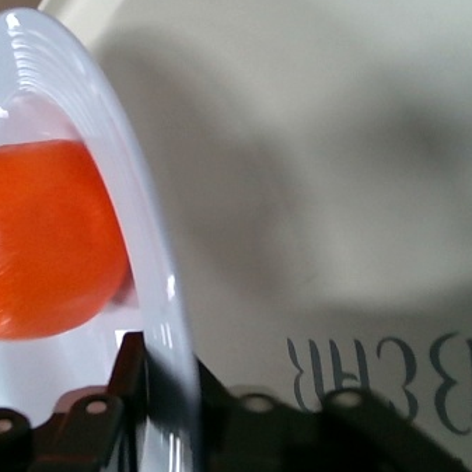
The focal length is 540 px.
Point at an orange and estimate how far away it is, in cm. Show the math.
Position in the image: (35, 259)
Endpoints: (7, 146), (54, 334)
Size in the image = √((54 − 7)² + (334 − 146)²) = 194 px
Actual size ≈ 6.4 cm
Distance = focal length × actual size / size in the image = 540 × 6.4 / 194 = 17.8 cm
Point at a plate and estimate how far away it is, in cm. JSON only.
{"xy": [30, 84], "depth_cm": 17.9}
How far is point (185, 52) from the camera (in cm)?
21.1
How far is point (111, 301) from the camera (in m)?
0.196
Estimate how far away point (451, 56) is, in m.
0.131
